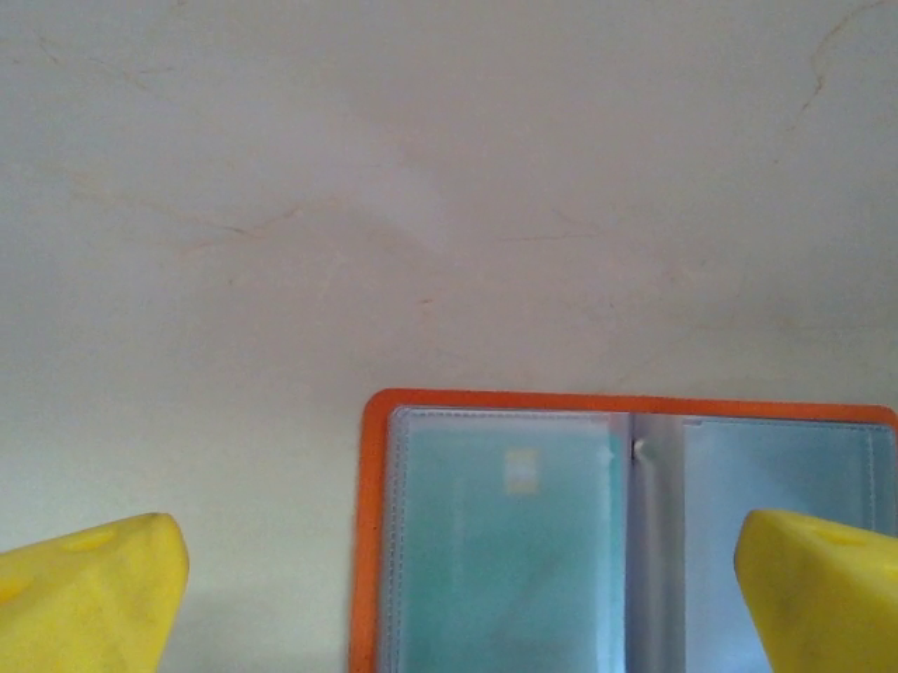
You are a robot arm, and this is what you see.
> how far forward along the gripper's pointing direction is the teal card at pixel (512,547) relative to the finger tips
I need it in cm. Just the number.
3
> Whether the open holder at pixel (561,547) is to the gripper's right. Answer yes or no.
yes
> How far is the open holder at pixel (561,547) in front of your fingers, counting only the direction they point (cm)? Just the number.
3
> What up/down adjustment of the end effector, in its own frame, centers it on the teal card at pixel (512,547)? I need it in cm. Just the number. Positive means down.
4
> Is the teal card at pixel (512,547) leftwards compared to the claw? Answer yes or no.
no
